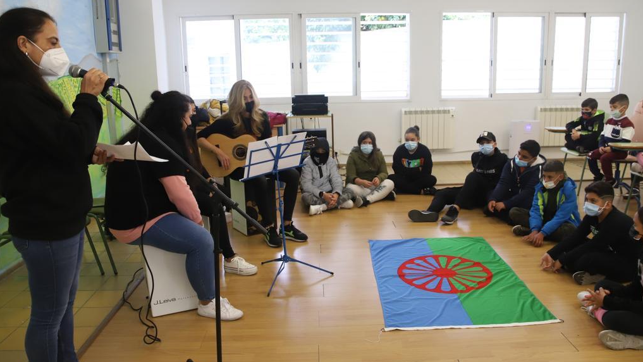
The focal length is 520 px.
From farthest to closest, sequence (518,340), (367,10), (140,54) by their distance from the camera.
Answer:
(367,10), (140,54), (518,340)

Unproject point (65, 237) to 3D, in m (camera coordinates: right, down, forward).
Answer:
(-0.97, 0.21, 1.99)

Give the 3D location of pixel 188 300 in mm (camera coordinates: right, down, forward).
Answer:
(-823, 739, 3238)

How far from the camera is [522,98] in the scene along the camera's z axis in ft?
24.6

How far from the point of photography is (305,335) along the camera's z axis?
9.54 feet

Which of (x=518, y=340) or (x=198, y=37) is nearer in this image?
(x=518, y=340)

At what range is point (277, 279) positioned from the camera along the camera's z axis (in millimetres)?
3694

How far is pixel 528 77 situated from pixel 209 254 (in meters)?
6.12

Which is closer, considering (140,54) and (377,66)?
(140,54)

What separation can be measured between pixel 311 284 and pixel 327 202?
1805mm

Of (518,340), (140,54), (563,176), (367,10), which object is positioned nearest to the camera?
(518,340)

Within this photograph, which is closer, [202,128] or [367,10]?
[202,128]

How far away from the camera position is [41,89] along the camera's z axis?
1896 millimetres

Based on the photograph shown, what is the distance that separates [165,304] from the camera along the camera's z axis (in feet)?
10.4

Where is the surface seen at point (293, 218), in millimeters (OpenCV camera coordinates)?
(-277, 370, 5192)

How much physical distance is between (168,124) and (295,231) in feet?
6.19

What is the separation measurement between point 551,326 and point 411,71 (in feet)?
16.4

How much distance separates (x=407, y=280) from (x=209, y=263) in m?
1.37

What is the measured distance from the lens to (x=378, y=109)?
24.4ft

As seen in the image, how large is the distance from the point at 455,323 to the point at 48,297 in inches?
82.2

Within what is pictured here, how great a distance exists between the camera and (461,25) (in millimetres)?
7289

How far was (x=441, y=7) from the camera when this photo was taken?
7164mm

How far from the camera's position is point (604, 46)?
743cm
